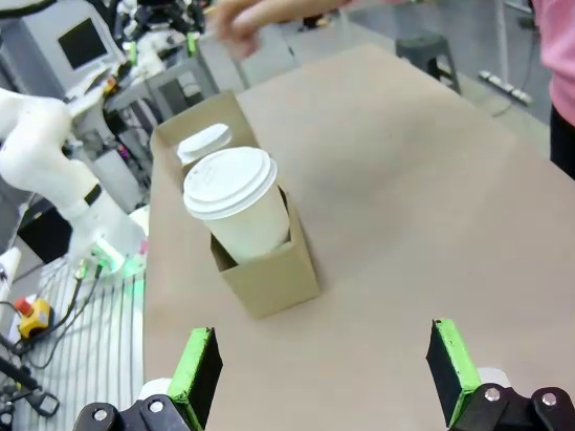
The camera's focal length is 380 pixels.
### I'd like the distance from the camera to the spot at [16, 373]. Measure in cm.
48.6 centimeters

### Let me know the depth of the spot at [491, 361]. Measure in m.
0.297 meters

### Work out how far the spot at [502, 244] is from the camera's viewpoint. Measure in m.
0.380 meters

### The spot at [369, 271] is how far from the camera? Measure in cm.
42.3 centimeters

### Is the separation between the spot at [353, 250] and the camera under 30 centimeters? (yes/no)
No

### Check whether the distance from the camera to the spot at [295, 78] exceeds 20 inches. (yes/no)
Yes

